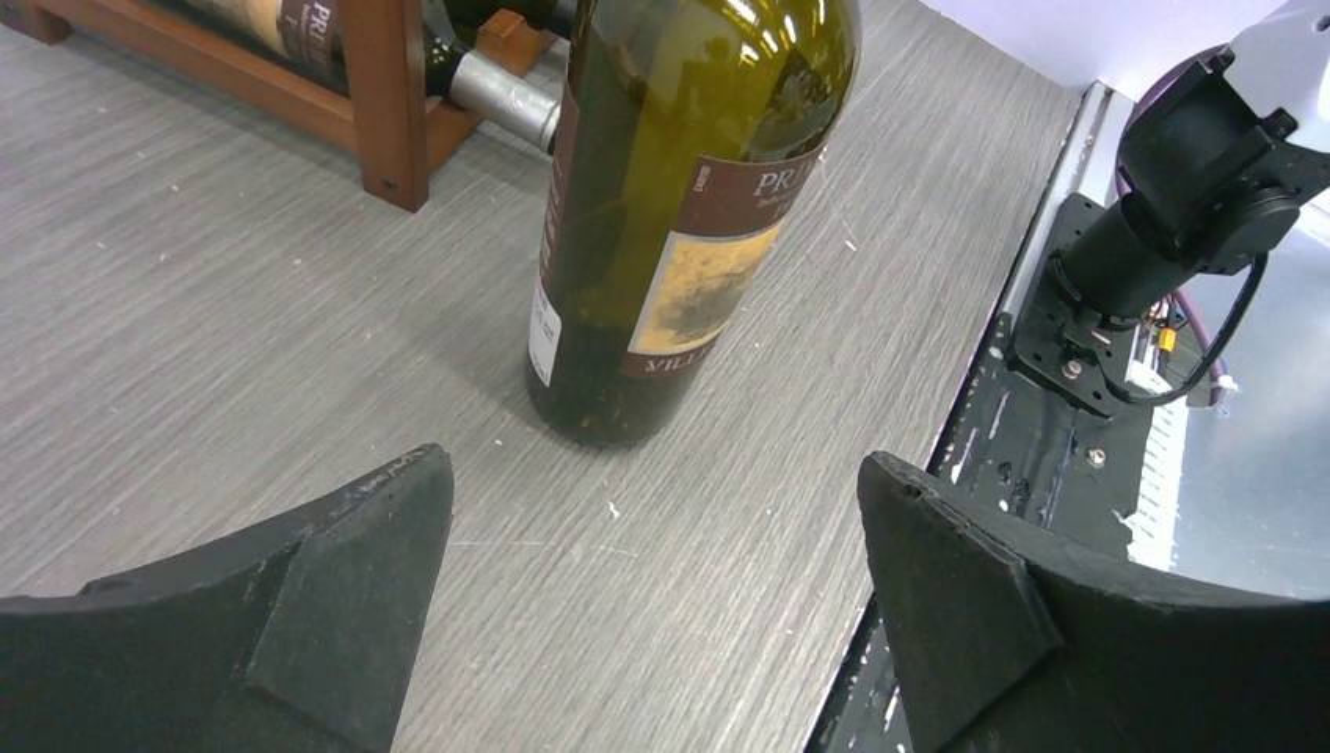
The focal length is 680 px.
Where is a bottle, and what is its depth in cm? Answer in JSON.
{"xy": [708, 82], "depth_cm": 15.5}
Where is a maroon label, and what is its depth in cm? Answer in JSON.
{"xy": [316, 38], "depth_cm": 32.0}
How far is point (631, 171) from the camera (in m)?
0.174
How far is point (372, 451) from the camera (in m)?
0.277
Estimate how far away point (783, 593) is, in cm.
29.1
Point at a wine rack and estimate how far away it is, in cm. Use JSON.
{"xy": [403, 132], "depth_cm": 30.7}
